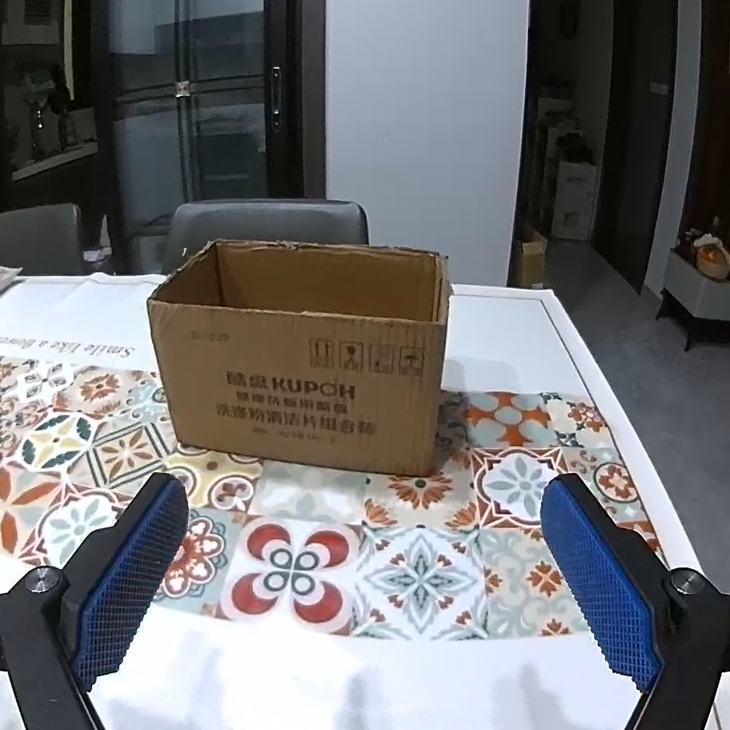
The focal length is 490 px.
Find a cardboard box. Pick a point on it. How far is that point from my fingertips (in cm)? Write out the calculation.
Where the fingertips would meet: pixel (368, 472), depth ~ 12.9 cm
Cardboard box: pixel (310, 354), depth ~ 35.7 cm
Forward = object depth - fingertip depth = 35.7 - 12.9 = 22.8 cm
Right of the fingertips ~ -4.1 cm
Down from the fingertips ~ -2.4 cm
Total distance = sqrt(forward**2 + right**2 + down**2) = sqrt(22.8**2 + (-4.1)**2 + (-2.4)**2) = 23.3 cm
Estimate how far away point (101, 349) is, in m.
0.592
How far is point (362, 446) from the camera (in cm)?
39.6
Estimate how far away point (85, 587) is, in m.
0.068
